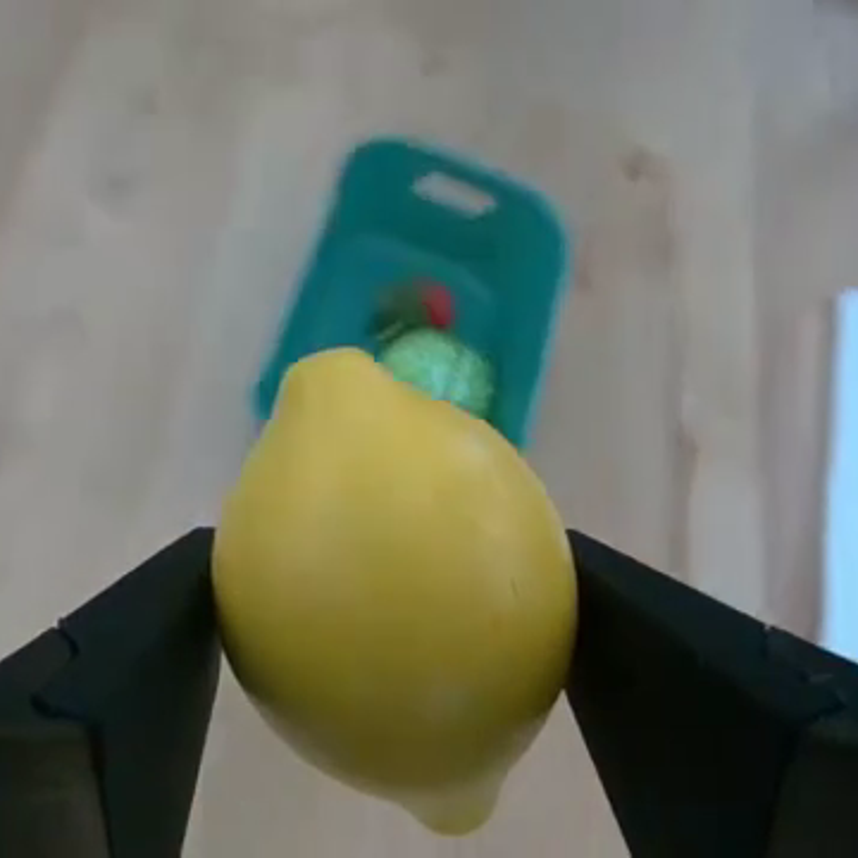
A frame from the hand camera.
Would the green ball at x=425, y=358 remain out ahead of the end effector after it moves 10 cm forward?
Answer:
yes
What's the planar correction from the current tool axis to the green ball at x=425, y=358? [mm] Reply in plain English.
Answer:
To center the green ball at x=425, y=358 on the tool axis, the gripper moves 30 mm to the right and 21 mm down.
